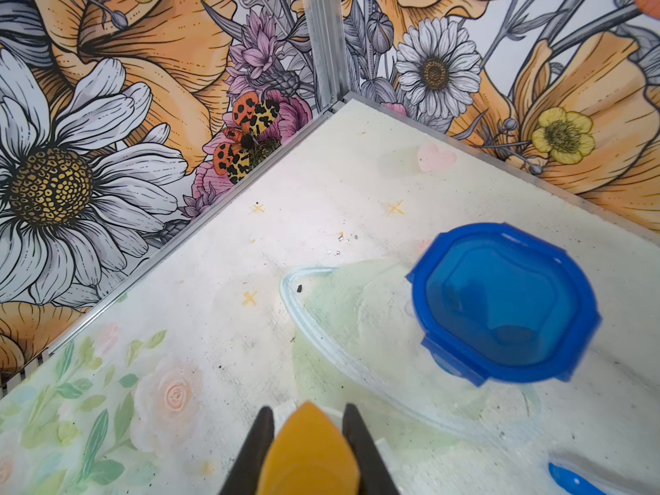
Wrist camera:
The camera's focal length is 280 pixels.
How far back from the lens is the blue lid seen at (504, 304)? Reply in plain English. 153 millimeters, roughly.
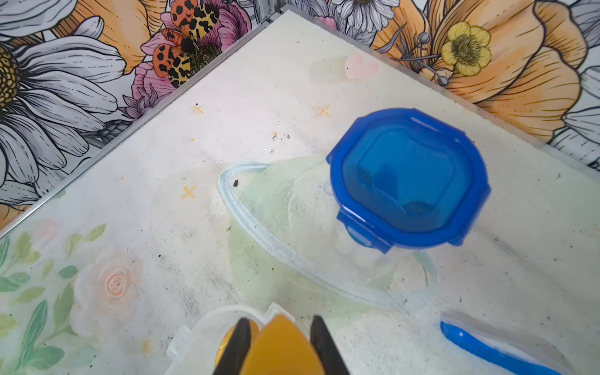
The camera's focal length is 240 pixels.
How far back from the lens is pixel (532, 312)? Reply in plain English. 245 millimeters, roughly.
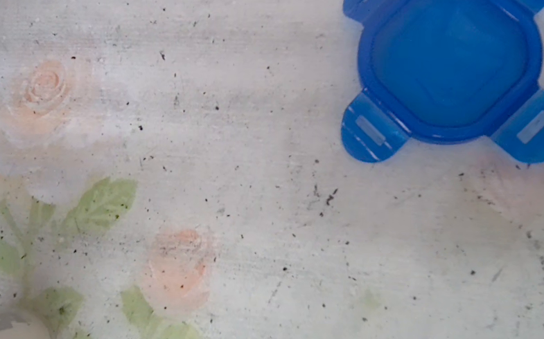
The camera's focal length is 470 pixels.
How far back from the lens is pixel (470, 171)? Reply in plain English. 246 millimeters, roughly.
